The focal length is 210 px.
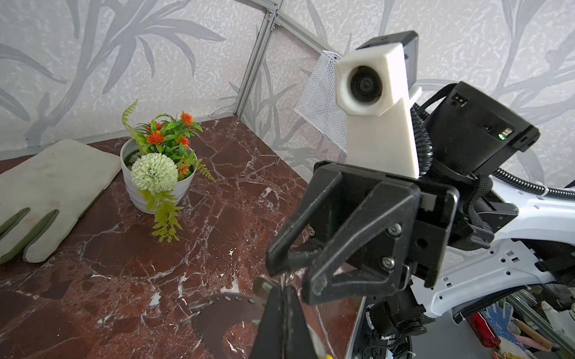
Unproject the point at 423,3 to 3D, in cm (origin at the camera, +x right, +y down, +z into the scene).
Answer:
(34.2, -41.5, 54.0)

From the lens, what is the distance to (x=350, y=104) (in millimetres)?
140

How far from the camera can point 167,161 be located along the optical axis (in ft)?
1.12

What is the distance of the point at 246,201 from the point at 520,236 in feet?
1.70

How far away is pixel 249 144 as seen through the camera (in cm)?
78.5

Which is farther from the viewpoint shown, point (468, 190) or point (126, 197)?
point (126, 197)

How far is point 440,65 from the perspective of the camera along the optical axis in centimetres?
56.4

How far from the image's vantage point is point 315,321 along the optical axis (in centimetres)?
46.8

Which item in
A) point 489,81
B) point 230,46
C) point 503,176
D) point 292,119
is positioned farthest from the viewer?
point 292,119

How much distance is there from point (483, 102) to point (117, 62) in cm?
64.3

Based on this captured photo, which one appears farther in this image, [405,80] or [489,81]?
[489,81]

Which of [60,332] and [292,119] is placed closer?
[60,332]

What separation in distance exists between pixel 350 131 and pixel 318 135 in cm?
64.9

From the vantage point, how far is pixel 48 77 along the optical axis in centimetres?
39.7

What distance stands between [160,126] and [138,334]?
1.061 feet

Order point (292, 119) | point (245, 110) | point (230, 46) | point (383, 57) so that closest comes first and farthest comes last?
point (383, 57)
point (230, 46)
point (292, 119)
point (245, 110)

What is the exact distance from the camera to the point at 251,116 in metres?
0.91

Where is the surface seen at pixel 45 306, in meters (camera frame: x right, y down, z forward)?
(-0.341, 0.167, 0.295)

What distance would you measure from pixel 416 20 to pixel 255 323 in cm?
75.5

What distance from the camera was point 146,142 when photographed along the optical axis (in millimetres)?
362

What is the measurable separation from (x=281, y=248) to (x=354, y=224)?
0.04 meters

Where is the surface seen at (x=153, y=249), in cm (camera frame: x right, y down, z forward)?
(-26.0, 12.6, 40.8)

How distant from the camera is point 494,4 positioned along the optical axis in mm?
485
